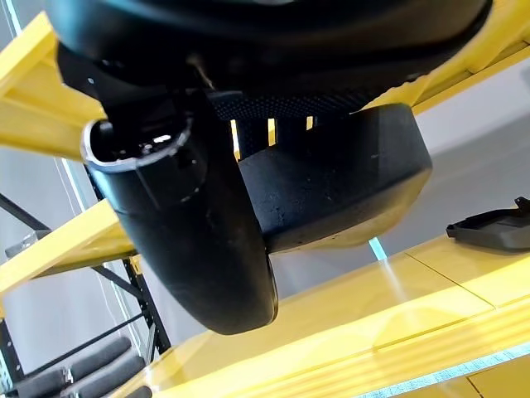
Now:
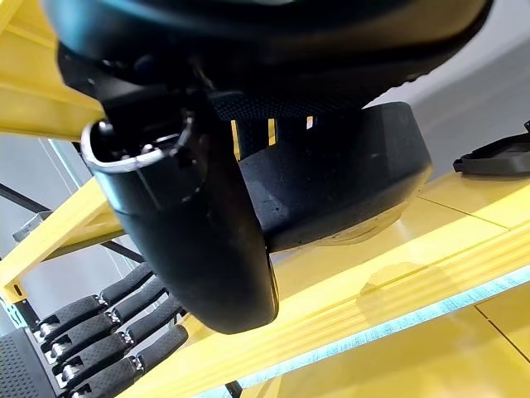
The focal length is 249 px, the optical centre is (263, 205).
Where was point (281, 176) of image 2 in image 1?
moved
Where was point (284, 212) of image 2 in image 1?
moved
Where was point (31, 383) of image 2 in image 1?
out of view
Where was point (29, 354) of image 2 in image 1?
out of view
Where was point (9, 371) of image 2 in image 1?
out of view
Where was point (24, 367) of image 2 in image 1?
out of view
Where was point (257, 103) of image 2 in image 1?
on the gripper
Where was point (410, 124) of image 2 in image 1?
on the gripper
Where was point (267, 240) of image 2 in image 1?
on the gripper
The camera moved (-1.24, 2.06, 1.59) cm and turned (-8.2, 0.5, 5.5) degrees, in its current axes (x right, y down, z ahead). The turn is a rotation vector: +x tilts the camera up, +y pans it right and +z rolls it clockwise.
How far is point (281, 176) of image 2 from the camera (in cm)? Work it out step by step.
Match in image 1: it moved, so can't triangulate
Depth by eye ~ 9.3 cm
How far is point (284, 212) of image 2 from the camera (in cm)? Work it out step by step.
Match in image 1: it moved, so can't triangulate
Depth by eye ~ 9.1 cm
